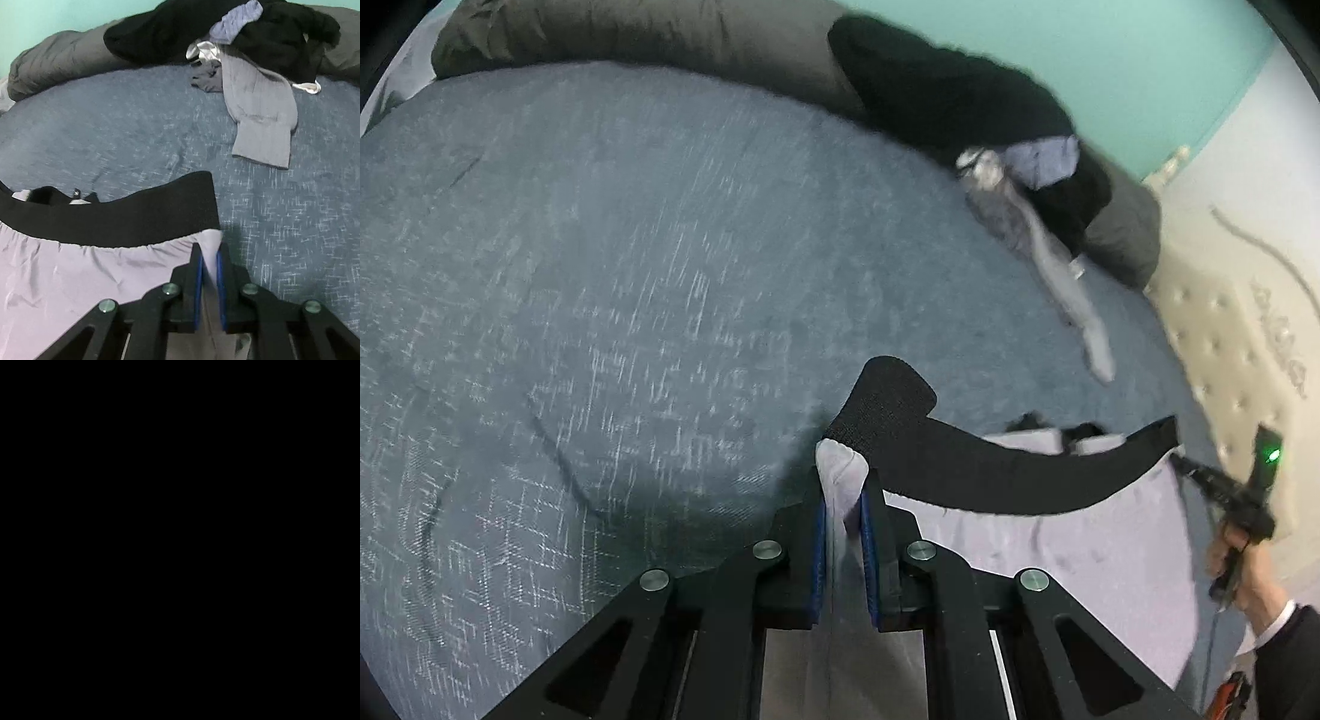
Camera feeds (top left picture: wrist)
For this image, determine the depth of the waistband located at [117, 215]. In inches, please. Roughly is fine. 8in
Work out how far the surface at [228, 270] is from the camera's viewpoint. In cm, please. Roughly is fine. 9cm
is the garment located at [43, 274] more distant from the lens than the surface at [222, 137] Nope
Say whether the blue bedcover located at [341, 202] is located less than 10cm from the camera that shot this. Nope
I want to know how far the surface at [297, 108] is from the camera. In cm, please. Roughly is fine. 34cm
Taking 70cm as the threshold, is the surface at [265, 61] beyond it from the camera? Nope
